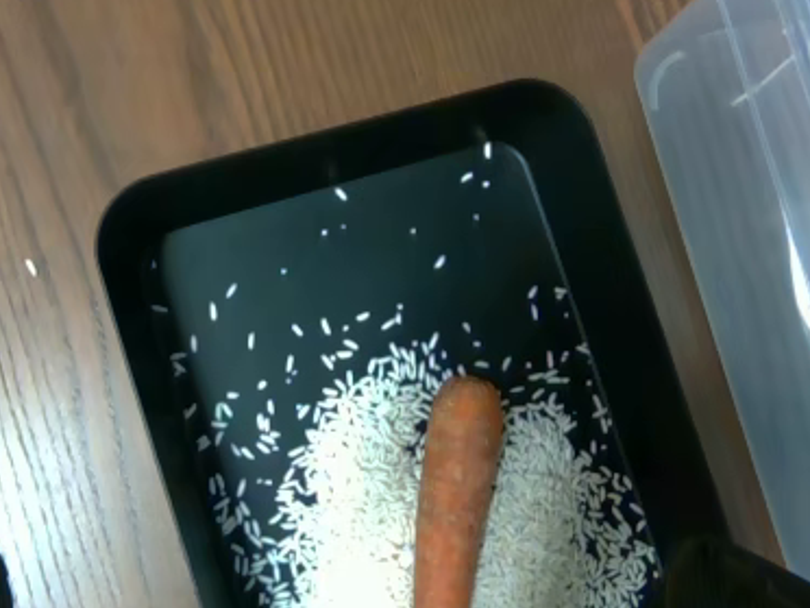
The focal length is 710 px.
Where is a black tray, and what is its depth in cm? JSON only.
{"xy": [530, 229], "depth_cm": 29.6}
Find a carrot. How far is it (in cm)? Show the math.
Position in the image: (467, 412)
Edge pixels: (415, 542), (480, 552)
Apparent span = sqrt((480 - 415)^2 + (552 - 542)^2) = 66 px
True span ≈ 2.4 cm
Depth = focal length * true span / apparent span = 710 * 2.4 / 66 = 25.8 cm
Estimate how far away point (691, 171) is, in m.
0.291
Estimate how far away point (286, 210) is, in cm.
28.4
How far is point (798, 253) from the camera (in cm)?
23.9
